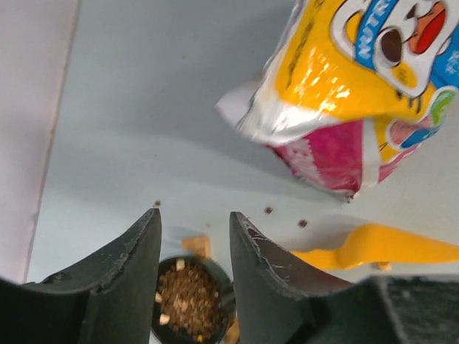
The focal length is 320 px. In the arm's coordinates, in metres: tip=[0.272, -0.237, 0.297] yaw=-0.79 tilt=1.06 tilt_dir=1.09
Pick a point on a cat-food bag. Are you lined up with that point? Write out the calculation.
Cat-food bag: at (372, 64)
Going straight down, the gripper lands at: (301, 212)
Offset right in the picture ≈ 0.082 m
Offset up in the picture ≈ 0.092 m
Picture right, in the arm's axes = (cos(yaw), sin(yaw)) = (cos(-0.79), sin(-0.79)) = (0.704, -0.710)
Picture up, in the arm's axes = (-sin(yaw), cos(yaw)) = (0.710, 0.704)
Move = offset right * picture right + offset up * picture up = 0.082 * (0.704, -0.710) + 0.092 * (0.710, 0.704) = (0.123, 0.007) m
Target = tip + move = (0.272, -0.237) + (0.123, 0.007) = (0.395, -0.230) m
Length of the move = sqrt(0.123^2 + 0.007^2) = 0.123 m
Lined up (within 0.02 m)? 0.123 >= 0.02, so no
